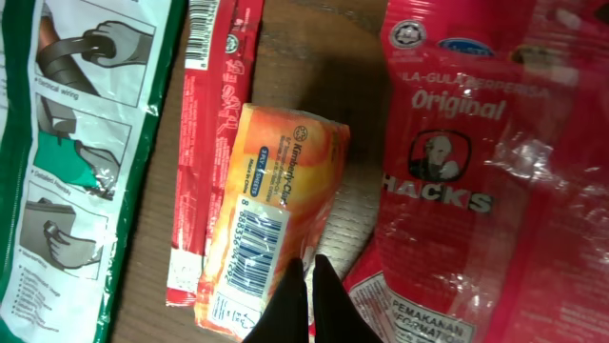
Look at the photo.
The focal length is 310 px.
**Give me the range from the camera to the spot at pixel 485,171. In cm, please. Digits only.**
8.8

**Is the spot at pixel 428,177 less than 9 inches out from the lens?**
Yes.

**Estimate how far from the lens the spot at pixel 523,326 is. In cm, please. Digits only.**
8.9

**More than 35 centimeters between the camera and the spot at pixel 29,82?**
No.

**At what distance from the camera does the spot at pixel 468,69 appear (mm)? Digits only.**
84

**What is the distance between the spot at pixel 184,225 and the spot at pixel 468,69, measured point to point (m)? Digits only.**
0.130

